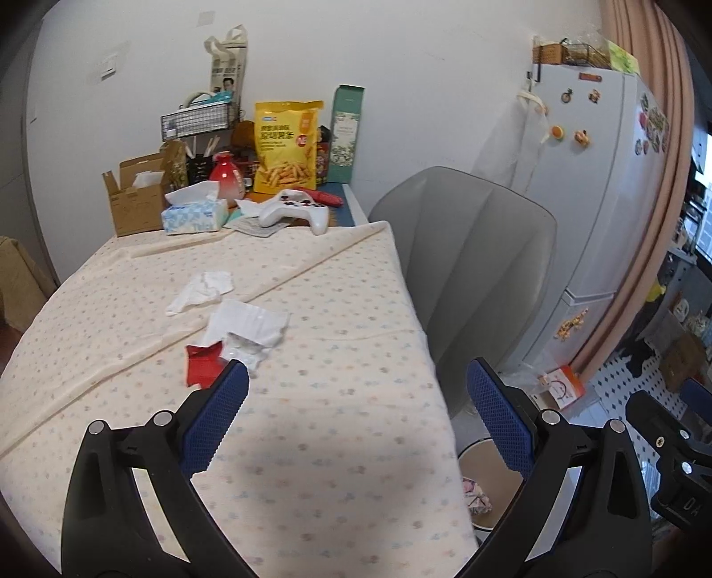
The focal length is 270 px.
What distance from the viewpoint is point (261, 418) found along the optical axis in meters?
0.231

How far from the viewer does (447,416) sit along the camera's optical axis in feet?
0.853

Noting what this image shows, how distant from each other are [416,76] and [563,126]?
0.588m

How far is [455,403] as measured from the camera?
1.777 feet

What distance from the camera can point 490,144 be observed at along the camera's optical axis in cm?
94.2

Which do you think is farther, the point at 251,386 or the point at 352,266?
the point at 352,266

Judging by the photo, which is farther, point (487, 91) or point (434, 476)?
point (487, 91)

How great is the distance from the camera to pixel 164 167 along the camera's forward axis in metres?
0.471

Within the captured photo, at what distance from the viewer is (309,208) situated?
559mm

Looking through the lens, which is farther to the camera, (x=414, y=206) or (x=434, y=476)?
(x=414, y=206)

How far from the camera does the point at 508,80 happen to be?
77.4 cm

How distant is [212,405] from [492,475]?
0.818m

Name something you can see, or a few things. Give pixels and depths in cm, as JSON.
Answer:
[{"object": "red wrapper", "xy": [202, 365], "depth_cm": 25.5}, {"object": "counter", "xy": [338, 337], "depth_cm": 33.4}]

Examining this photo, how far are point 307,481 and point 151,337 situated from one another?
0.250 meters

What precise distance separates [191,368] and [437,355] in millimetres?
573

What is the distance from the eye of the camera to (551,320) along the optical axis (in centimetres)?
86.4

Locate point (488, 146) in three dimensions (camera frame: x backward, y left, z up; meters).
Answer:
(-0.947, -0.558, 0.579)

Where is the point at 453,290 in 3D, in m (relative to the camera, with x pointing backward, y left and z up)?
(-0.618, -0.229, -0.012)
